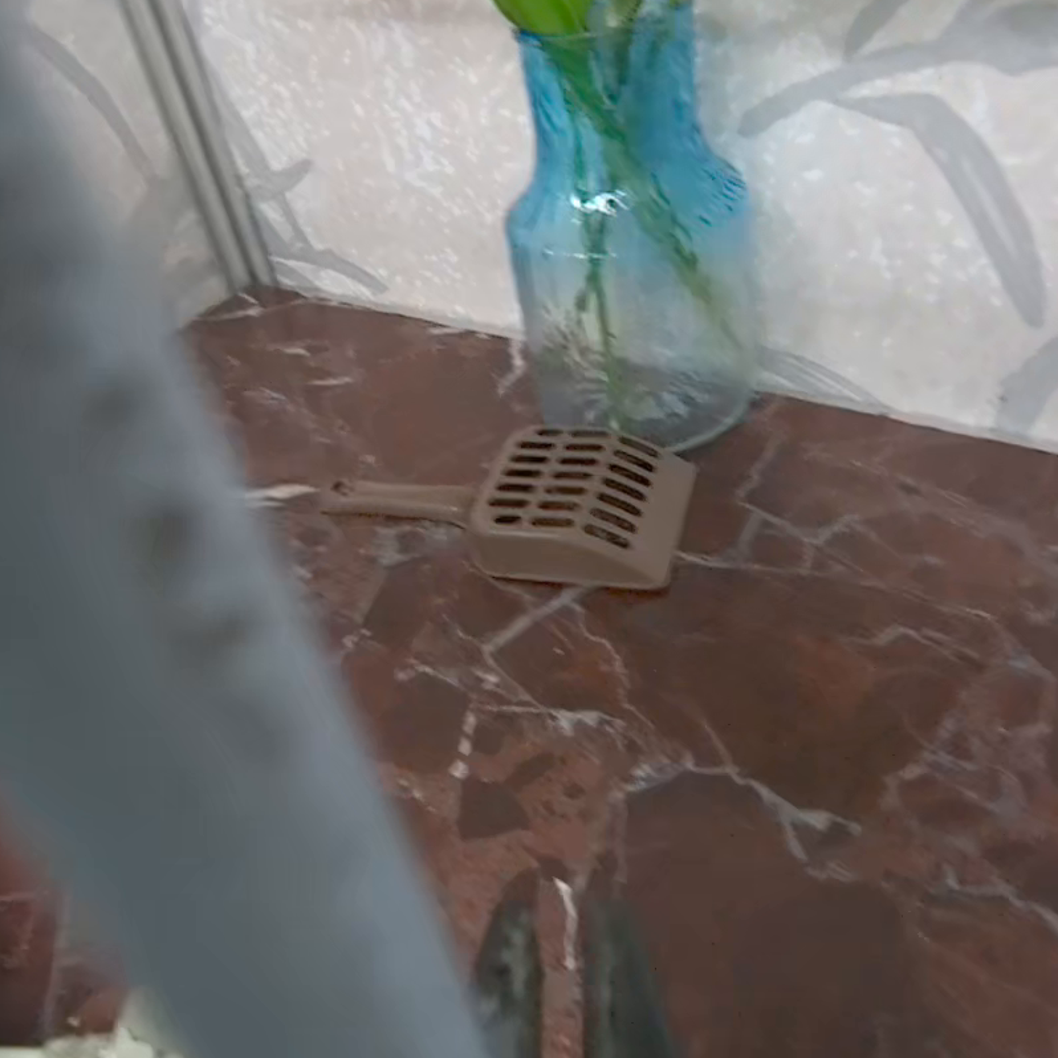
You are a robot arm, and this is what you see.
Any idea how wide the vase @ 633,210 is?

11.9 cm

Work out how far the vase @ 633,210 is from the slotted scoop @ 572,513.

13.7 cm

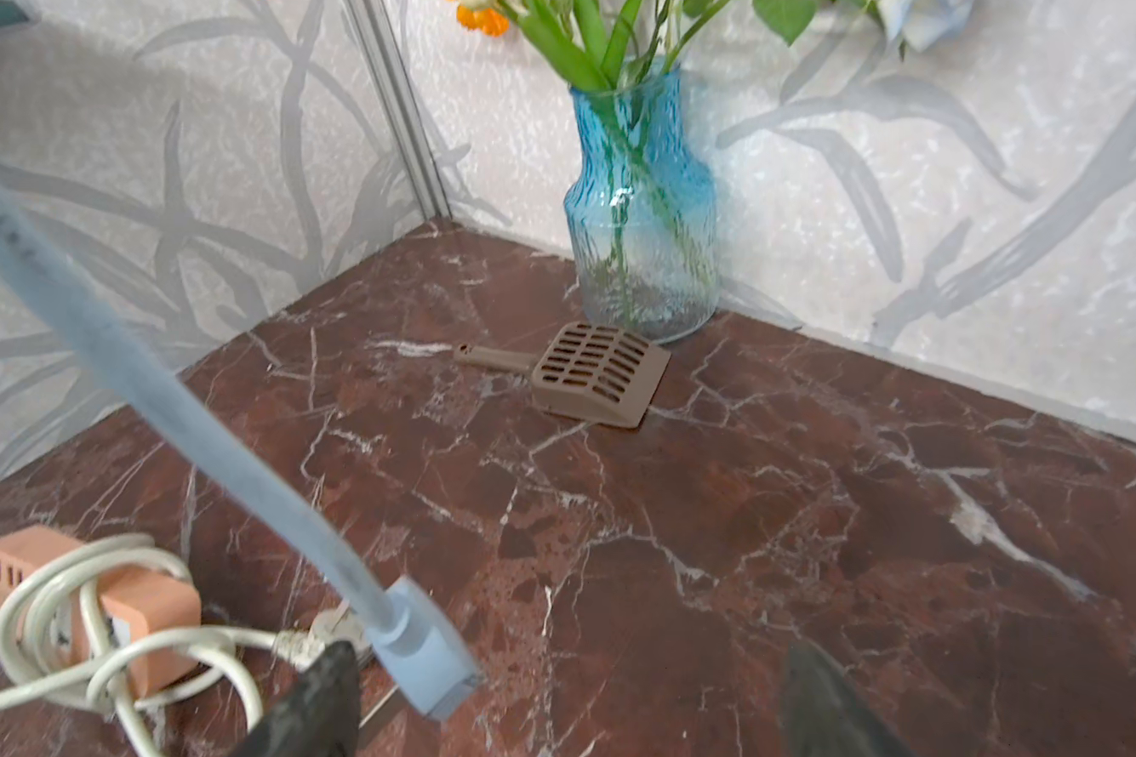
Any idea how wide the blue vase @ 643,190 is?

11.7 cm

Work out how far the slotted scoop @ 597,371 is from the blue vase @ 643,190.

13.4 cm

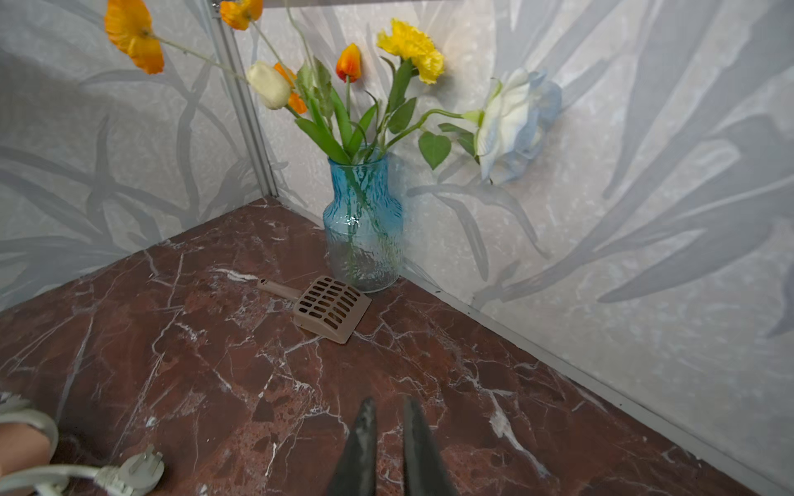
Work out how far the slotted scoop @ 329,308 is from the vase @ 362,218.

13.2 cm

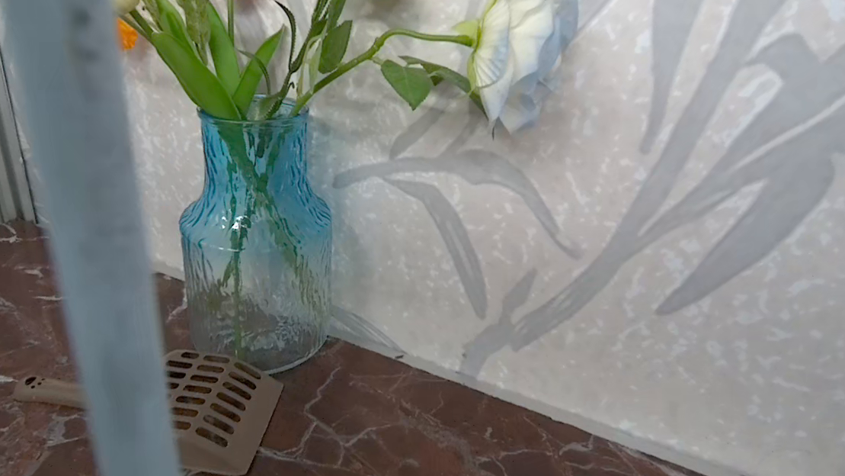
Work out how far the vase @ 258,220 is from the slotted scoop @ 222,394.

12.3 cm

